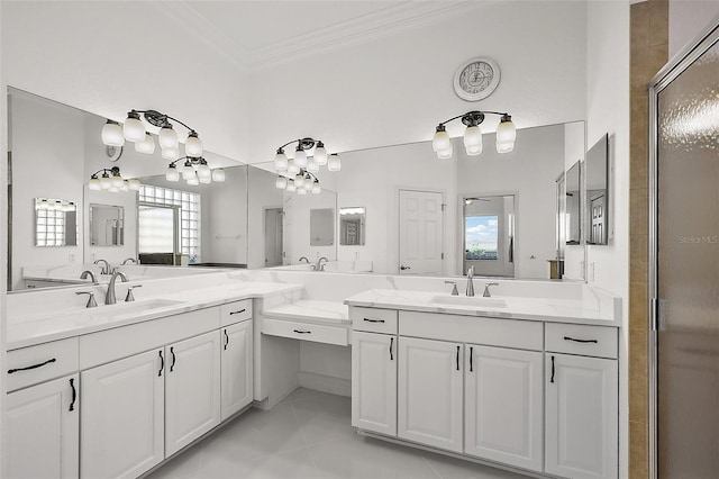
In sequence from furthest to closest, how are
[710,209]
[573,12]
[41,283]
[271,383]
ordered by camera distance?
[271,383] > [573,12] > [41,283] > [710,209]

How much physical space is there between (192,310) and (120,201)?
92cm

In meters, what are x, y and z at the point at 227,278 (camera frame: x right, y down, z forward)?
(-1.16, 0.34, 3.18)

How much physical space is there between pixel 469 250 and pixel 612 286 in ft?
2.95

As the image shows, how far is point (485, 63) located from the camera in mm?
2473

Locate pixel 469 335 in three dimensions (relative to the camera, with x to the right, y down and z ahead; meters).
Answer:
(0.61, 0.53, 2.01)

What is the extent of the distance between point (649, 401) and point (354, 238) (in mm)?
2017

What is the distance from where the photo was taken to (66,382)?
1521 millimetres

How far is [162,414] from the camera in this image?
1917 mm

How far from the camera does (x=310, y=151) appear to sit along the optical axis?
3.09 meters

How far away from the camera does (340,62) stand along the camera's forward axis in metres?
2.95

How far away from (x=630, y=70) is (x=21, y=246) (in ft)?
9.96

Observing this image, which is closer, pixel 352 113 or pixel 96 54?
pixel 96 54

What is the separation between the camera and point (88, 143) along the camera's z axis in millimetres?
2137

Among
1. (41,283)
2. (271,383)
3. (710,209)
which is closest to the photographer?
(710,209)

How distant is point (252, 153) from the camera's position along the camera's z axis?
131 inches

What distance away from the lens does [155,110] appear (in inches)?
99.3

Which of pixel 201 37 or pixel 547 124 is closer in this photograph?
pixel 547 124

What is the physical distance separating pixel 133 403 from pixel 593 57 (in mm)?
3120

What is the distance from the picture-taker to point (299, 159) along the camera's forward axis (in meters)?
3.00

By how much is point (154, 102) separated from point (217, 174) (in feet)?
2.32

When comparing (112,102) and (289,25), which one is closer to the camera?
(112,102)

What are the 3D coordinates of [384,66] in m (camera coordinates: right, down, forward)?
(0.20, -1.33, 2.79)
